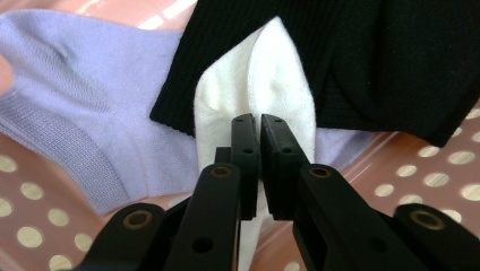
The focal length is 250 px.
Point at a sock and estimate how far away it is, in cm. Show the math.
Position in the image: (91, 63)
Endpoints: (99, 20), (99, 212)
Size in the image = 212 - 20 = 192 px
Real size ≈ 9.2 cm
Distance = focal length × real size / size in the image = 250 × 9.2 / 192 = 12.0 cm
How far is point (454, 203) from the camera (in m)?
0.094
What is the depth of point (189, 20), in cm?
11.8
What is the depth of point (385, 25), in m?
0.110
